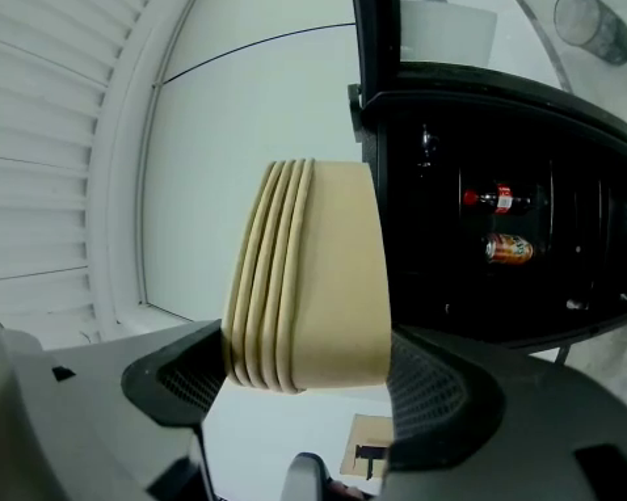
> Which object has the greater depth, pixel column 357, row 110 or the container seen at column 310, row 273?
Pixel column 357, row 110
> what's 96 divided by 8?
12
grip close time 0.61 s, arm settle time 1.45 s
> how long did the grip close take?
The grip close took 0.61 s.
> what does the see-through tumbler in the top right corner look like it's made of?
Glass or clear plastic
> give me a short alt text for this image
Gripper holding stacked tan cups beside a black compartment with drinks in it.
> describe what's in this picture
A gripper is holding what looks like a stack of tan cups, with a dark fridge-like compartment on the right holding a red-capped bottle and an orange can.
